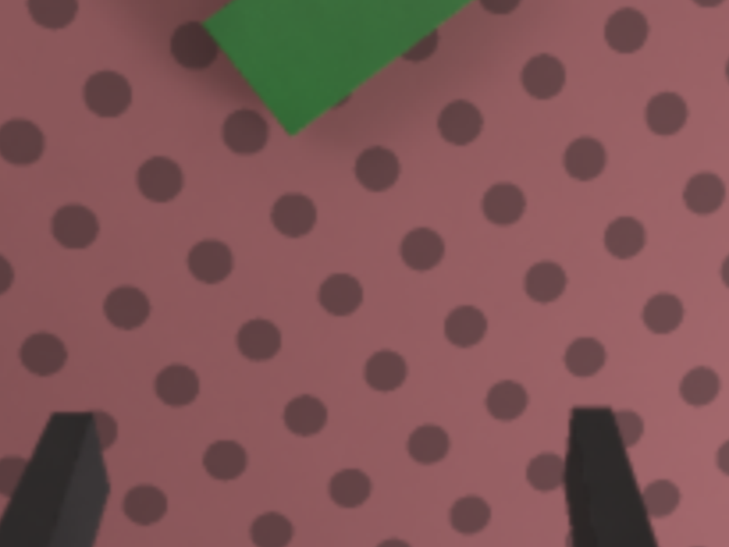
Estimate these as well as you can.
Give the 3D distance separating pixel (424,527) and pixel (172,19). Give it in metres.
I get 0.19 metres.
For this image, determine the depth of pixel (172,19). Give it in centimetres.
Roughly 35 centimetres from the viewpoint.
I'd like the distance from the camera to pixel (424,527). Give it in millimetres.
About 395 millimetres from the camera.
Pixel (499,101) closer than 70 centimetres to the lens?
yes
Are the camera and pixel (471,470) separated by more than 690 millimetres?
no
